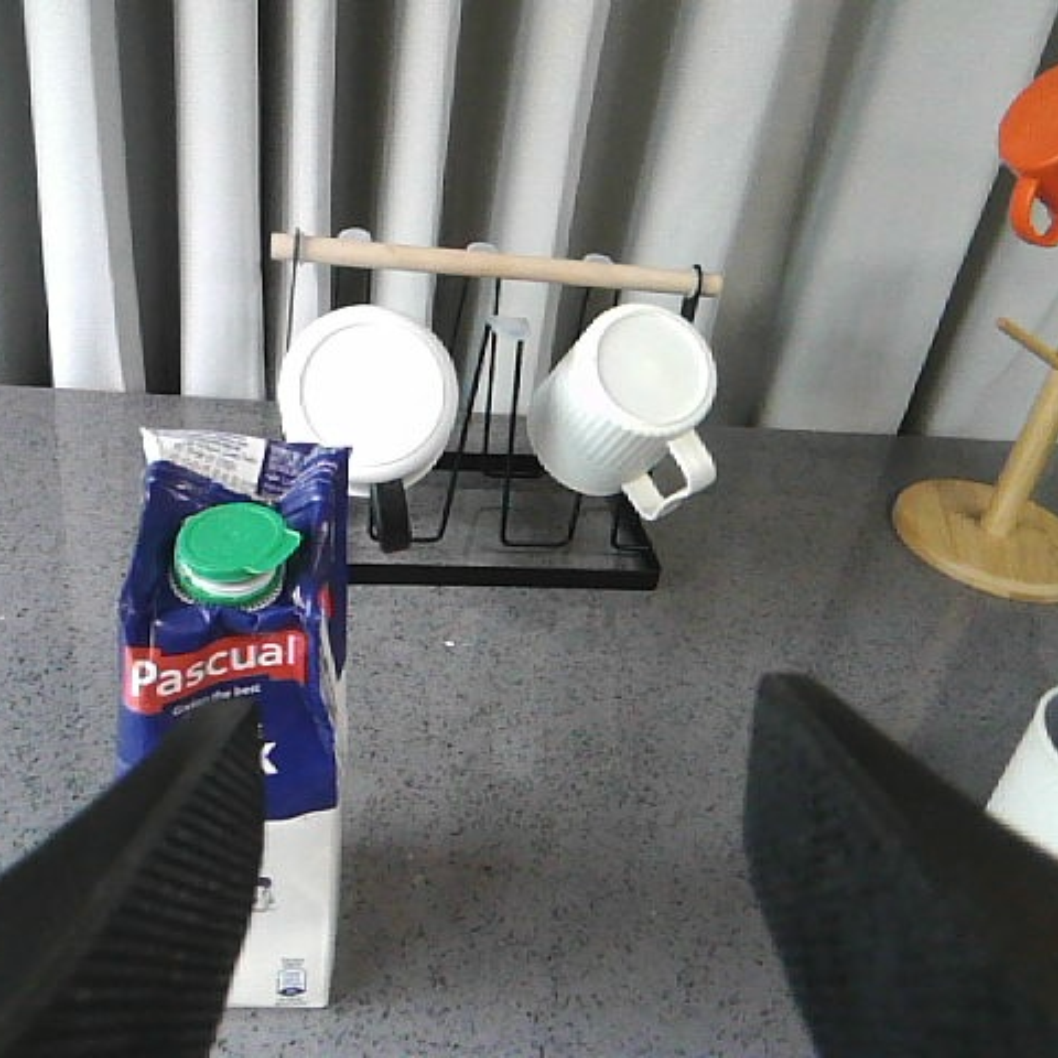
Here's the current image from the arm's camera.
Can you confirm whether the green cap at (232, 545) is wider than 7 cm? no
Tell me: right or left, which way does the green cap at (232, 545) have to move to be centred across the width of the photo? right
